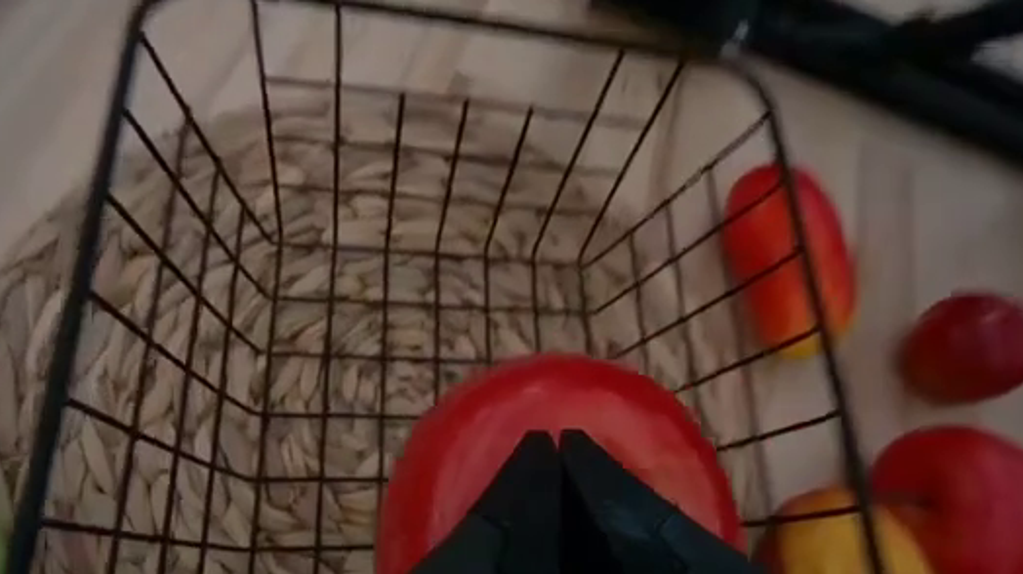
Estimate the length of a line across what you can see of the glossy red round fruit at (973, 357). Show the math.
True size ~ 6.1 cm
Endpoints: (973, 293), (973, 401)
Size in pixels = 401 - 293 = 108 px
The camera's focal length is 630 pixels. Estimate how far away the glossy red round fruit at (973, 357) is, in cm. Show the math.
Distance = focal length * true size / size in pixels = 630 * 6.1 / 108 = 35.6 cm
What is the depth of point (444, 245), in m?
0.332
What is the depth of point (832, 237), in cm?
33.6
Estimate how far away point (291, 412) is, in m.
0.285
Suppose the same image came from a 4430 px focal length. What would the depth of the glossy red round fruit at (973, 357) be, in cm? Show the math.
Distance = focal length * true size / size in pixels = 4430 * 6.1 / 108 = 250.2 cm
